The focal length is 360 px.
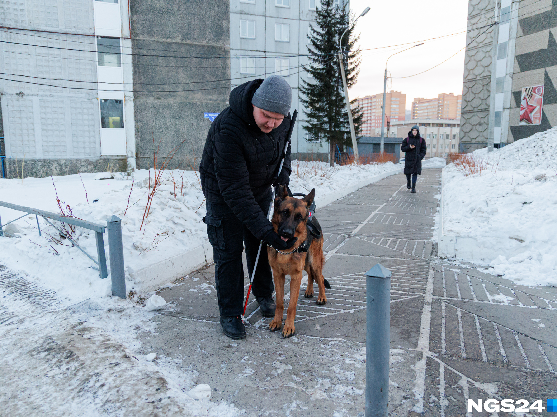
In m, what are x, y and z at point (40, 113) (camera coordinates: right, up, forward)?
(-10.61, 4.24, 15.97)

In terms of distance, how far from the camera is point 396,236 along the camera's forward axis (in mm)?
6549

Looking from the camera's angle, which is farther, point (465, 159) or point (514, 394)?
point (465, 159)

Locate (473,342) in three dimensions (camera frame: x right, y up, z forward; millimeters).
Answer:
(1572, -1082, 2904)

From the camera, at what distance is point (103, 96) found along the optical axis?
1699 cm

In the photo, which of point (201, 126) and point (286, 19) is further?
point (286, 19)

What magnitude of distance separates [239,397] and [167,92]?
17868 millimetres

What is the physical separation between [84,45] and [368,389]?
1915cm

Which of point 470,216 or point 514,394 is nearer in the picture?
point 514,394

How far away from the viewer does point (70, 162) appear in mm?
16598

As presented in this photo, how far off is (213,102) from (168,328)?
1676 centimetres

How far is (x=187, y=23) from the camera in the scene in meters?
17.7

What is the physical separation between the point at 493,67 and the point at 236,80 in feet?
60.3

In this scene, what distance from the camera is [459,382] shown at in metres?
2.39

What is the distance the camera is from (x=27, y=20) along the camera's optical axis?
50.2ft

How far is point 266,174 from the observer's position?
319 centimetres

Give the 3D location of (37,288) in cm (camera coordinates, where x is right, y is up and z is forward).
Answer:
(-262, -87, 391)

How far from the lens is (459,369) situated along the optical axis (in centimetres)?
253

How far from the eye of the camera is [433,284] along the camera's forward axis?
4.25m

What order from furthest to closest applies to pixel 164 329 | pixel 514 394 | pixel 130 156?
pixel 130 156 > pixel 164 329 > pixel 514 394

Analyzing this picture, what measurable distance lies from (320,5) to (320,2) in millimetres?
6661

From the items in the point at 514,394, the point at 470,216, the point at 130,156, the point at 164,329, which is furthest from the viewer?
the point at 130,156

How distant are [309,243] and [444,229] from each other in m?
3.11
